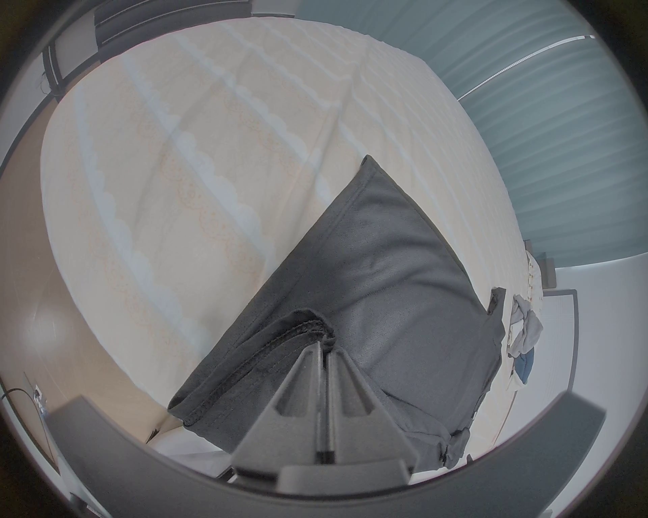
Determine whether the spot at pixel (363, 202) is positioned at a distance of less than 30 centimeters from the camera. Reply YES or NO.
YES.
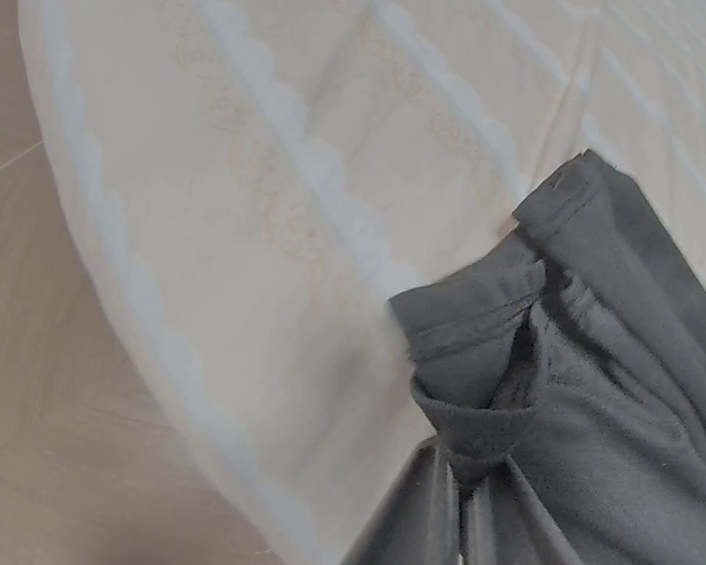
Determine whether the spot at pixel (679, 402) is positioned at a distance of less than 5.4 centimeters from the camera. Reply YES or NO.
NO.
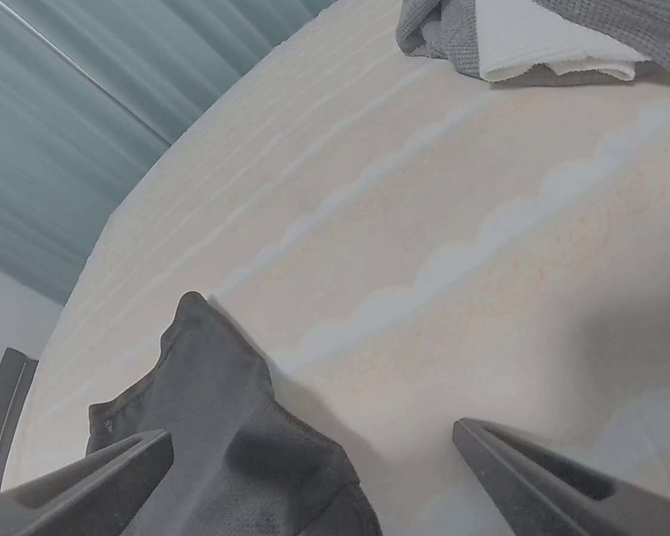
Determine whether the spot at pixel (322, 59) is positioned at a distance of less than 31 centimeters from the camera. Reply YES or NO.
NO.
